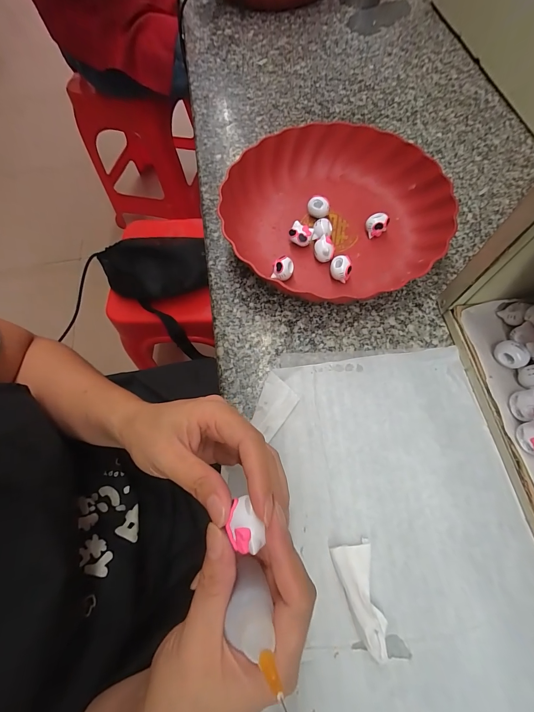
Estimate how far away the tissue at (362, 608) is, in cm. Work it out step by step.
Edges: (349, 545), (381, 663)
True size ≈ 8.7 cm
Size in the image = √((381 − 349)² + (663 − 545)²) = 122 px
Focal length ≈ 310 px
Depth = focal length × true size / size in the image = 310 × 8.7 / 122 = 22.1 cm
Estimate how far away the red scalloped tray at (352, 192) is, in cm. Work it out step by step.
Edges: (218, 212), (458, 212)
True size ≈ 27.4 cm
Size in the image = 458 − 218 = 240 px
Depth = focal length × true size / size in the image = 310 × 27.4 / 240 = 35.4 cm
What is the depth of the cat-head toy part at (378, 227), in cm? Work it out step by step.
Edges: (376, 213), (376, 237)
True size ≈ 2.8 cm
Size in the image = 237 − 213 = 24 px
Depth = focal length × true size / size in the image = 310 × 2.8 / 24 = 36.2 cm
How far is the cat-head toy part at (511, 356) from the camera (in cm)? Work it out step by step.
Edges: (492, 354), (530, 354)
True size ≈ 3.3 cm
Size in the image = 530 − 492 = 38 px
Depth = focal length × true size / size in the image = 310 × 3.3 / 38 = 26.9 cm
